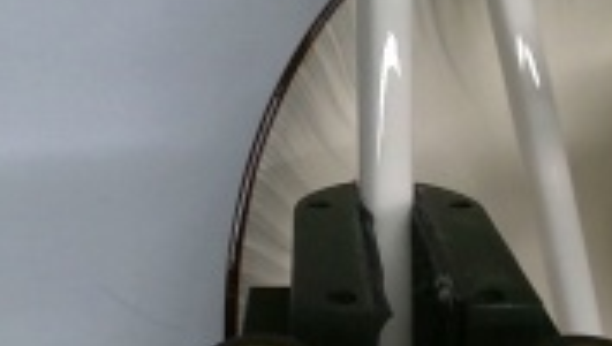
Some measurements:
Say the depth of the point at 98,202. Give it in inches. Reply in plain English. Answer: The point at 98,202 has a depth from the camera of 5.5 inches.
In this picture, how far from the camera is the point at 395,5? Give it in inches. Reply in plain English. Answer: The point at 395,5 appears at a camera distance of 4.0 inches.
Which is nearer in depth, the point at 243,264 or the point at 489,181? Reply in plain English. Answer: From the camera's viewpoint, the closer of the point at 243,264 and the point at 489,181 is the point at 243,264.
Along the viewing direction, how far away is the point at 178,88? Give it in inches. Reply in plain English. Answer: From the viewpoint of this photo, the point at 178,88 is 5.8 inches away.
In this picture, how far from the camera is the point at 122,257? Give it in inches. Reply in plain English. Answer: Seen from the camera, the point at 122,257 lies at a depth of 5.4 inches.
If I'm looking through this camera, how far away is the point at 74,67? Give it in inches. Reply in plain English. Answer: The point at 74,67 appears at a camera distance of 5.7 inches.
